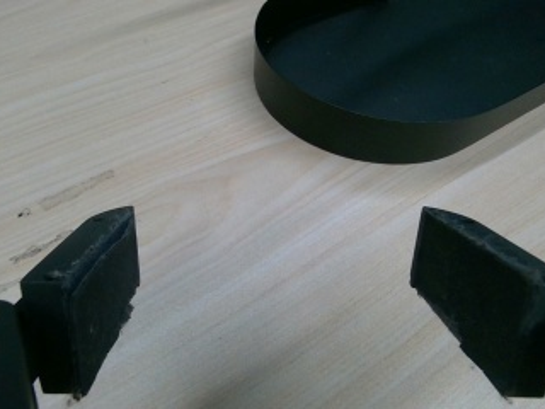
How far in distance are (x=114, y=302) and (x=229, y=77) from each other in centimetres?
20.1

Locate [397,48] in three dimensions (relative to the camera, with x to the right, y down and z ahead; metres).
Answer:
(0.088, -0.110, 0.267)

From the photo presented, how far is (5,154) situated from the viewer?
200 millimetres

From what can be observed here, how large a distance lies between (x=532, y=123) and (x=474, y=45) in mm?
75

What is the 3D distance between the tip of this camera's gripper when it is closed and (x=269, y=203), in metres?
0.08

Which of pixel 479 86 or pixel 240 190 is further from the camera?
pixel 479 86

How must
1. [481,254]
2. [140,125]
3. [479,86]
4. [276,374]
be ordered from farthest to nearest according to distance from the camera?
[479,86] > [140,125] > [276,374] > [481,254]

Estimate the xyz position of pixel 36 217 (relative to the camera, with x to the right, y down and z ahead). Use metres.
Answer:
(-0.121, 0.007, 0.179)

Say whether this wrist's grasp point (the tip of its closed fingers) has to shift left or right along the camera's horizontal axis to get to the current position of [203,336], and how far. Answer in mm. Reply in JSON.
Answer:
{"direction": "left", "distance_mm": 30}

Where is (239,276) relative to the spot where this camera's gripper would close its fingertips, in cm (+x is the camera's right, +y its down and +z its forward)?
(-1.7, 2.7, 5.7)

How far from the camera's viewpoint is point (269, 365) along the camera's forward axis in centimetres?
15.0

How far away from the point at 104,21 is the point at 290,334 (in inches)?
10.69

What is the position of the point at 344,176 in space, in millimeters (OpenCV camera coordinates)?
(39, -15, 207)

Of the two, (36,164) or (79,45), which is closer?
(36,164)

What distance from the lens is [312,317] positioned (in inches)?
6.39

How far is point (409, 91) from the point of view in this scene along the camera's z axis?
9.53 inches

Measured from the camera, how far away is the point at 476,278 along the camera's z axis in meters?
0.08

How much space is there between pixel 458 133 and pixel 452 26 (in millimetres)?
131

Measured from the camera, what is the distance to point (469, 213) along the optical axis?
0.20 meters

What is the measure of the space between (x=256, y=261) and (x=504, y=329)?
0.11 metres

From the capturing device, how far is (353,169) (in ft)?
0.69

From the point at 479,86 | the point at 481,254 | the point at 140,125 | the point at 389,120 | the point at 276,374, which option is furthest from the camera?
the point at 479,86

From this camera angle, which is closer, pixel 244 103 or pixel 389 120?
pixel 389 120

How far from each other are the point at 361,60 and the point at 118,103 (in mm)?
165

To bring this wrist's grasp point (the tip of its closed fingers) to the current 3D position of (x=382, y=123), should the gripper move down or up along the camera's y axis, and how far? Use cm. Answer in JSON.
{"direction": "up", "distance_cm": 4.8}

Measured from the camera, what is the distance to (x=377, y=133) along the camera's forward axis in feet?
0.65

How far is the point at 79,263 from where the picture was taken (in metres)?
0.07
